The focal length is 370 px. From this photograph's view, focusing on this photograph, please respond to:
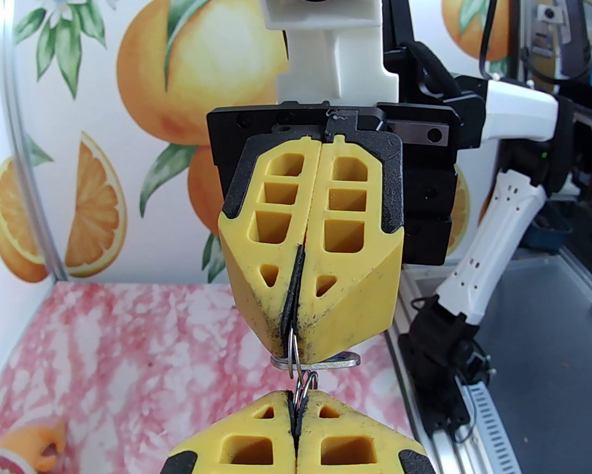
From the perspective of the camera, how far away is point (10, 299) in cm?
55.4

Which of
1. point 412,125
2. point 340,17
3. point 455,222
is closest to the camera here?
point 340,17

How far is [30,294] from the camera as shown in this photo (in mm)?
630

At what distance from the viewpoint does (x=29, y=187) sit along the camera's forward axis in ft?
2.017

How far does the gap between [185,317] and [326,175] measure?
0.598m

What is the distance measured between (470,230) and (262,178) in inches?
29.64

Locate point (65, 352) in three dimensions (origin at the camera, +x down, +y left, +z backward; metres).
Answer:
(0.212, 0.417, -0.535)

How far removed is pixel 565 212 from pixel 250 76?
1211mm

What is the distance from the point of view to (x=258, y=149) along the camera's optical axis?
0.379 feet

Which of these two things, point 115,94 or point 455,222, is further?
point 455,222

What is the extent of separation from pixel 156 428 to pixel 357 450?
0.472 meters

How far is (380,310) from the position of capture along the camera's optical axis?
3.81 inches

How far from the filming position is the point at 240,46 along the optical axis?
21.35 inches

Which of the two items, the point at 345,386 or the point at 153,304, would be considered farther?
the point at 153,304

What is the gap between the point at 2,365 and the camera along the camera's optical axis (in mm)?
480

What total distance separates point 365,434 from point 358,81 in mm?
122

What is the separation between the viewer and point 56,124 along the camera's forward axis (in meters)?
0.577

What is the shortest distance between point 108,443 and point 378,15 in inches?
21.69

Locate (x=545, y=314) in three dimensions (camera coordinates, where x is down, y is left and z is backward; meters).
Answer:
(0.160, -0.503, -0.595)

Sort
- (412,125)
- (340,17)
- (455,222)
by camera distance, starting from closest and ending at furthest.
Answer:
1. (340,17)
2. (412,125)
3. (455,222)

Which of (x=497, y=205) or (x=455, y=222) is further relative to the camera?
(x=455, y=222)

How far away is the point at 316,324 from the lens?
8.0 cm

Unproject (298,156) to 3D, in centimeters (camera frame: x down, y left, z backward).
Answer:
(-2.4, -0.1, -11.1)
